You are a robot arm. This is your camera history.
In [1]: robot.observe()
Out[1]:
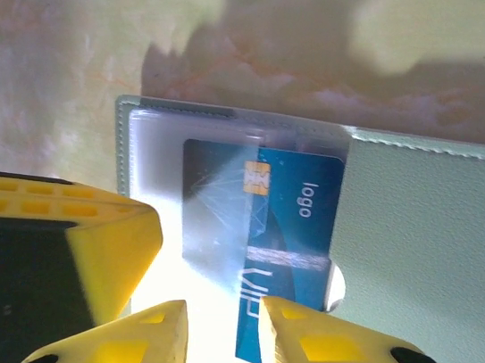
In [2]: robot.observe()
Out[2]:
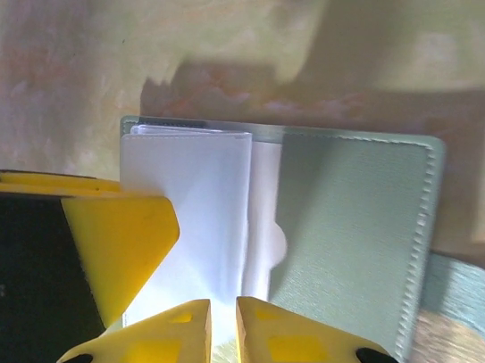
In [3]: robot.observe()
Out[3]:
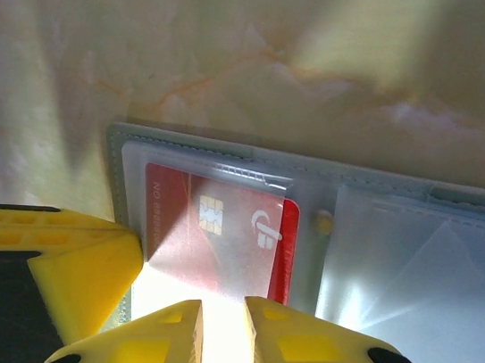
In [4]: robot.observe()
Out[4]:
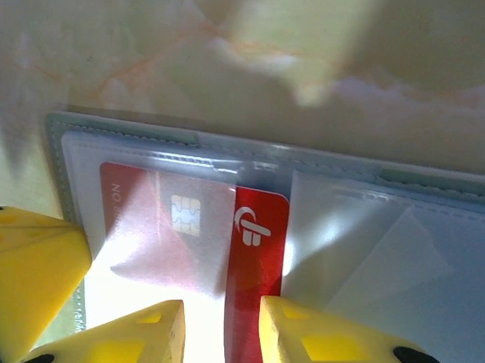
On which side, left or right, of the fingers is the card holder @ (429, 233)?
Right.
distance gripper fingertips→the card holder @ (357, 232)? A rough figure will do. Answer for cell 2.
0.07 m.
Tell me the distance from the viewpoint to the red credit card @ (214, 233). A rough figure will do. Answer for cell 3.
0.11 m.
